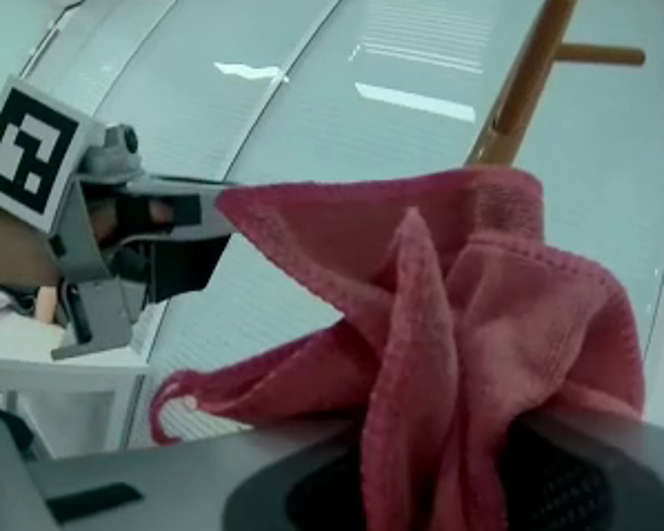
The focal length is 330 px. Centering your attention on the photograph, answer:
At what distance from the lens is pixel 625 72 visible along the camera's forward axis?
1.678ft

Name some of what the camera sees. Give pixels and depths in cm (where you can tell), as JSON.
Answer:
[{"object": "cloth", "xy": [434, 332]}, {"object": "pole", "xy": [529, 74], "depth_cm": 15.8}]

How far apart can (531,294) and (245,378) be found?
0.094 m

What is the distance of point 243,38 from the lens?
1.054 metres

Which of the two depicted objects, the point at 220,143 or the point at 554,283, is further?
the point at 220,143

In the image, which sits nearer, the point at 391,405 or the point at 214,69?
the point at 391,405

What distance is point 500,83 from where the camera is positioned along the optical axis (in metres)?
0.647

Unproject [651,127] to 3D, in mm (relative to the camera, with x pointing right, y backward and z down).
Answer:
(679, -467, -304)

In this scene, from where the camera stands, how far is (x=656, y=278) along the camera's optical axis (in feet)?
1.414

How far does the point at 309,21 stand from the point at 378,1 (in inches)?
8.95

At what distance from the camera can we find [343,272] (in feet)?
0.345

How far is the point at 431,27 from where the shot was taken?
0.763 meters

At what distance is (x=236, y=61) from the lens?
1027mm

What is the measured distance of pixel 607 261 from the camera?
0.487m

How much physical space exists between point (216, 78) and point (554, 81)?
3.341 feet

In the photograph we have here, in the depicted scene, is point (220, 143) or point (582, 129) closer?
point (582, 129)

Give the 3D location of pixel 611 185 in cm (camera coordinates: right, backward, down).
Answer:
(55.3, -50.1, -15.8)

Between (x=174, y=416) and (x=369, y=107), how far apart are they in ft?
2.881
